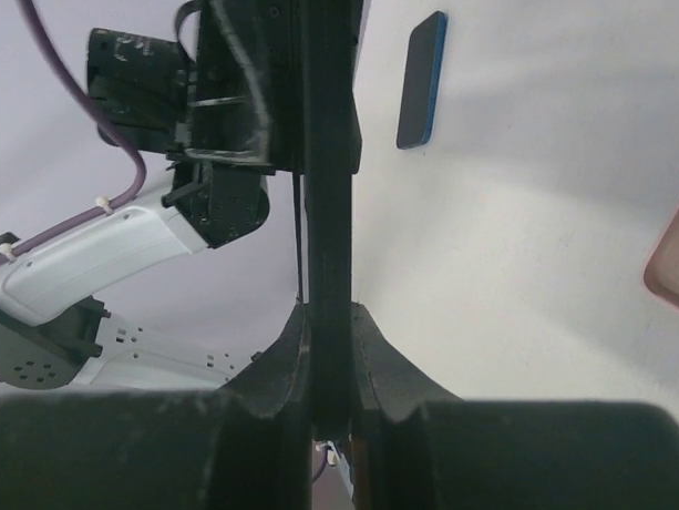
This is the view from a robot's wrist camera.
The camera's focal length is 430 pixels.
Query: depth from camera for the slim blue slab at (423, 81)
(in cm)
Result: 48.8
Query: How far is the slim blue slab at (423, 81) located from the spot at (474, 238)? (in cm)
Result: 20.9
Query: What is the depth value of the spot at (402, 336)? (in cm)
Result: 48.4
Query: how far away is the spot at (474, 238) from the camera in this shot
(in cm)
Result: 38.7
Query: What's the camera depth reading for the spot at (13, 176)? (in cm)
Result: 67.3
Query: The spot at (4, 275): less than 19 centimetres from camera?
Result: no
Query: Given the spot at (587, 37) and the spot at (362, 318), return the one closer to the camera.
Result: spot at (362, 318)
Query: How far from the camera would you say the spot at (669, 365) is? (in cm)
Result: 22.4
